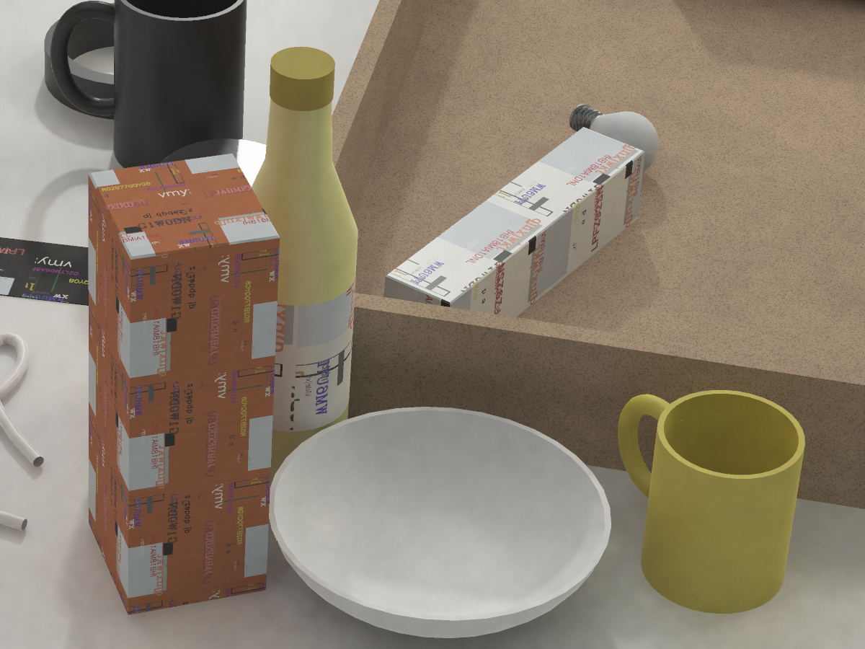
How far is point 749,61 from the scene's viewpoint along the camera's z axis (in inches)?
78.21

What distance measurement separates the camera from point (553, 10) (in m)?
2.02

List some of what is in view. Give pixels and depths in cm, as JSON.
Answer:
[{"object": "mug", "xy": [711, 513], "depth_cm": 152.2}]

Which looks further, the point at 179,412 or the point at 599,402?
the point at 599,402

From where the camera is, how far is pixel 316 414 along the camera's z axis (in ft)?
5.20

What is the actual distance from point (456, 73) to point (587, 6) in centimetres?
12.3

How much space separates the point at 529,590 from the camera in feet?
5.09

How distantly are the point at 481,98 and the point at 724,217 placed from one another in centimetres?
18.0

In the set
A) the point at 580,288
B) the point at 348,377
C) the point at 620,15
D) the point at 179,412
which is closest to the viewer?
the point at 179,412

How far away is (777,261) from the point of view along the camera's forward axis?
1.80 meters

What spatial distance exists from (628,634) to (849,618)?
0.360 feet

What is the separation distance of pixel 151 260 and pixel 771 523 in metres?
0.33

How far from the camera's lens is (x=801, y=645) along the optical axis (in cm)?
153.9

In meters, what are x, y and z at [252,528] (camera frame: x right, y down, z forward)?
(-0.085, 0.096, 1.523)

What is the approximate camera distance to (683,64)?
6.492 feet

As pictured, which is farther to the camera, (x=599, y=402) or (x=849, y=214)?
(x=849, y=214)

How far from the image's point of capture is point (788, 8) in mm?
2045

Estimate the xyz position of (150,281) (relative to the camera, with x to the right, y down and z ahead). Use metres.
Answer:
(-0.124, -0.019, 1.422)
